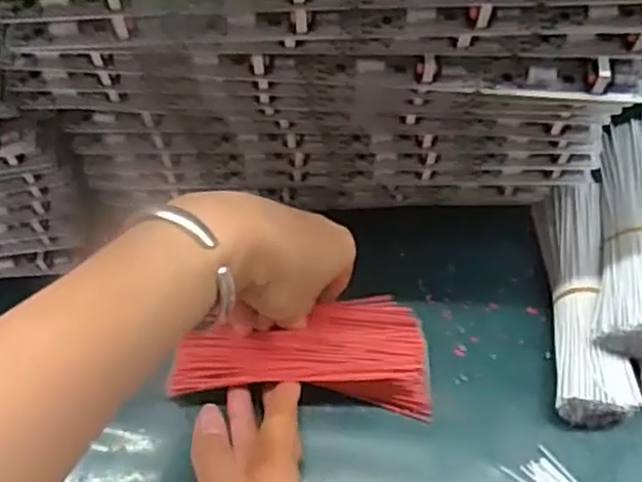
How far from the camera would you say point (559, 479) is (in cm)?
42.1

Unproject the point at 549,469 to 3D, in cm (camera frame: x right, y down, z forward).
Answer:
(13.0, 13.0, 42.5)

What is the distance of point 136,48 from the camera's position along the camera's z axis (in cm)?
32.6

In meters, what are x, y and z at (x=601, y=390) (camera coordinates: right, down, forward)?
(0.154, 0.082, 0.412)

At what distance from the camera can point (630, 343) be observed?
0.409 m

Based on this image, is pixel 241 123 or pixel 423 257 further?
pixel 423 257

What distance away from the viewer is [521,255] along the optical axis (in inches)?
19.42

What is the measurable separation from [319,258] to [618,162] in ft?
0.703

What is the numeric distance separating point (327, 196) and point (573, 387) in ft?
0.647

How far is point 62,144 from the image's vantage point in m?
0.418

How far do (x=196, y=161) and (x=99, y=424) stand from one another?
0.613ft

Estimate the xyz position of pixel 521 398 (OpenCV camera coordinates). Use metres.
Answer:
(0.120, 0.094, 0.447)

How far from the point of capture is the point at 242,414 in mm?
426

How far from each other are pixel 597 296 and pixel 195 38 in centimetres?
27.3

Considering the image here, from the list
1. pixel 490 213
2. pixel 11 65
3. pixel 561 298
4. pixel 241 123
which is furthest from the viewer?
pixel 490 213

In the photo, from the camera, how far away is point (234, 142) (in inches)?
16.60

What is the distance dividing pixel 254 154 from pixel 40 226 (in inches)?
5.76

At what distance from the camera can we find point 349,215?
0.502 metres

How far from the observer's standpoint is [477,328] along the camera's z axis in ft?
1.536

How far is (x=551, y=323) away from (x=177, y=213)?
0.262 m

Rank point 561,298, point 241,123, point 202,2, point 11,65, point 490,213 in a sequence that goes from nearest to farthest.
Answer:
1. point 202,2
2. point 11,65
3. point 241,123
4. point 561,298
5. point 490,213

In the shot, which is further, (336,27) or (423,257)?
(423,257)
